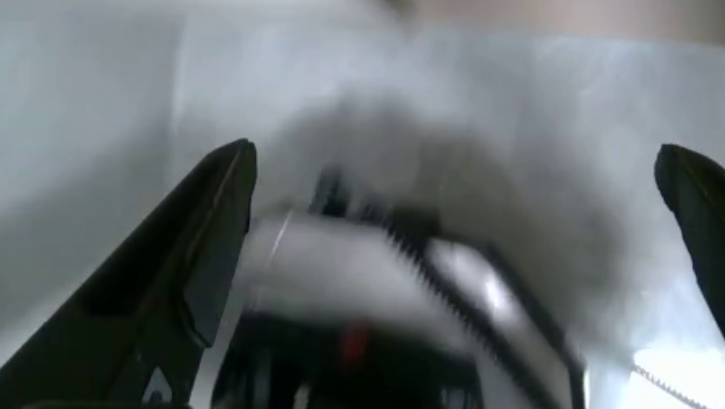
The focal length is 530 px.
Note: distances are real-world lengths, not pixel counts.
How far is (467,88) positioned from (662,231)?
0.293 m

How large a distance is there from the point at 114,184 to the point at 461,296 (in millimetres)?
538

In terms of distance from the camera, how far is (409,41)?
0.677 m

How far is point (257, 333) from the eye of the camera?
0.599m

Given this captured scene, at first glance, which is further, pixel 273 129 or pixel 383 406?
pixel 273 129

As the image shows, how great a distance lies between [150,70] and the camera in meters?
0.763

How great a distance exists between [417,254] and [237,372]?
0.258m

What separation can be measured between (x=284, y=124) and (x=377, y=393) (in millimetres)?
391

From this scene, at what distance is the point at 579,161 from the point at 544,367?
0.262 metres

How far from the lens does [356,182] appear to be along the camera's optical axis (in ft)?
2.424

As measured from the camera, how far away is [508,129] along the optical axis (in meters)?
0.646

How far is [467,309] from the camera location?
0.490m

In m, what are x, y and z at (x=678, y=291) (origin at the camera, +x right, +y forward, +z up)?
(0.378, 0.603, -0.105)

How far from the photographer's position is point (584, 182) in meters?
0.620

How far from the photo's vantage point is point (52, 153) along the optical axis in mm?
675

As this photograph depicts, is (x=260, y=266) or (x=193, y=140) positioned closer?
(x=260, y=266)

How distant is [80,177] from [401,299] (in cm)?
46.7

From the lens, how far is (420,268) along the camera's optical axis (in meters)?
0.504

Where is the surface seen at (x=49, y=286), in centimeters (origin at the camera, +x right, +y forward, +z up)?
(-42.1, 77.4, -10.9)

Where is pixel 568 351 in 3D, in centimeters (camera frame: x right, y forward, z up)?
(19.7, 49.7, -14.0)
